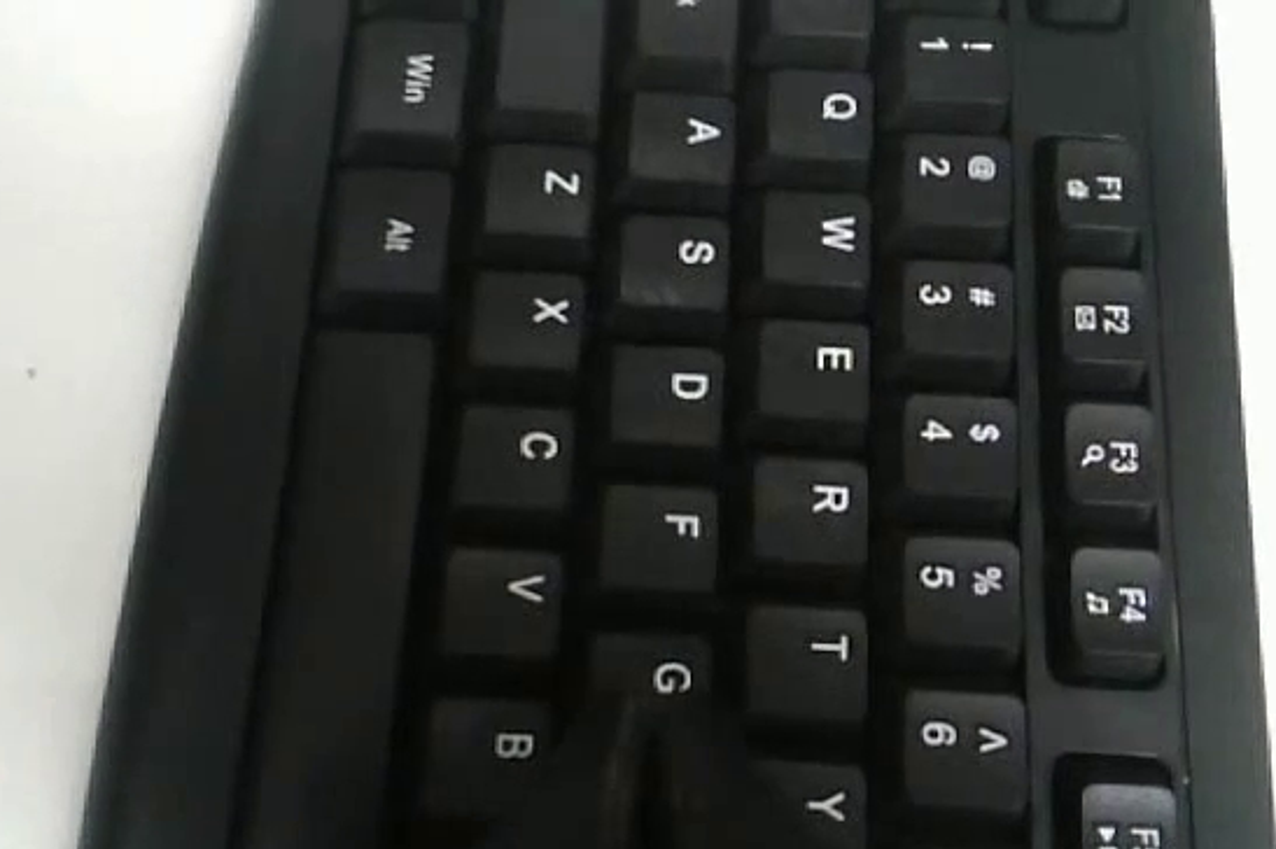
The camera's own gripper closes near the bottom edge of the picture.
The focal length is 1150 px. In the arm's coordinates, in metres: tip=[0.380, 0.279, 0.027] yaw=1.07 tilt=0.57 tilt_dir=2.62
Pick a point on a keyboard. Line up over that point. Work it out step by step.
Keyboard: at (761, 355)
Spot straight below the gripper: (641, 825)
Offset right in the image ≈ 0.015 m
Offset up in the image ≈ 0.060 m
Image right, in the arm's axes = (cos(yaw), sin(yaw)) = (cos(1.07), sin(1.07)) = (0.480, 0.877)
Image up, in the arm's axes = (-sin(yaw), cos(yaw)) = (-0.877, 0.480)
Move = offset right * image right + offset up * image up = 0.015 * (0.480, 0.877) + 0.060 * (-0.877, 0.480) = (-0.045, 0.042) m
New position = tip + move = (0.380, 0.279) + (-0.045, 0.042) = (0.335, 0.321) m
Distance to move = sqrt((-0.045)^2 + 0.042^2) = 0.062 m
Lined up to begin with (within 0.02 m)? 0.062 >= 0.02, so no
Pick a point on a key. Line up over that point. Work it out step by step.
Key: at (388, 239)
Spot straight below the gripper: (641, 825)
Offset right in the image ≈ -0.035 m
Offset up in the image ≈ 0.076 m
Image right, in the arm's axes = (cos(yaw), sin(yaw)) = (cos(1.07), sin(1.07)) = (0.480, 0.877)
Image up, in the arm's axes = (-sin(yaw), cos(yaw)) = (-0.877, 0.480)
Move = offset right * image right + offset up * image up = -0.035 * (0.480, 0.877) + 0.076 * (-0.877, 0.480) = (-0.083, 0.006) m
New position = tip + move = (0.380, 0.279) + (-0.083, 0.006) = (0.297, 0.285) m
Distance to move = sqrt((-0.083)^2 + 0.006^2) = 0.083 m
Lined up to begin with (within 0.02 m)? 0.083 >= 0.02, so no
